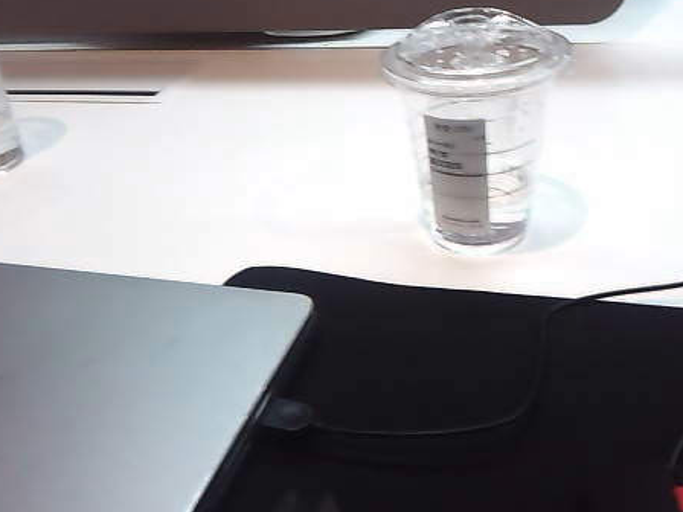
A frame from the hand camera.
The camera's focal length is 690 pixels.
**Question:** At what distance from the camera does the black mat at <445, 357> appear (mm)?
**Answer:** 308 mm

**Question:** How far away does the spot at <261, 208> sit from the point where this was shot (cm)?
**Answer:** 45.5 cm

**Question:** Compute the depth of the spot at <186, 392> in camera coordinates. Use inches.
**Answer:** 11.1 in

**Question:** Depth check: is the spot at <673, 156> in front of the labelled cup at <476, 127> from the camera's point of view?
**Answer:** nope

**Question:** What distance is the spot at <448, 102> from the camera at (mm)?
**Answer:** 330 mm

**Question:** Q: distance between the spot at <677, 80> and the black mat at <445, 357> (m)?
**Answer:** 0.398 m

